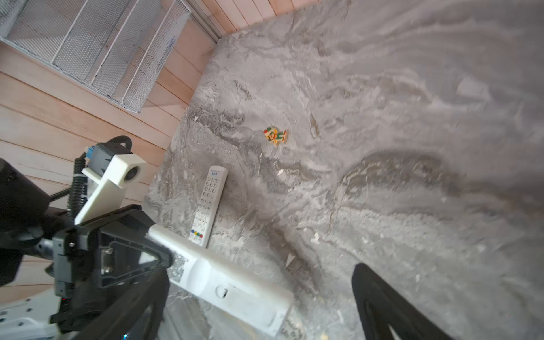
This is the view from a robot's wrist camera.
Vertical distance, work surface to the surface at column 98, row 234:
200 millimetres
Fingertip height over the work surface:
184 millimetres
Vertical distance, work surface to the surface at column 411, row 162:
0 millimetres
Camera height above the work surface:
270 millimetres
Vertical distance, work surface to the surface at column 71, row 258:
213 millimetres
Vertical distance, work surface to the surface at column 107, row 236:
193 millimetres
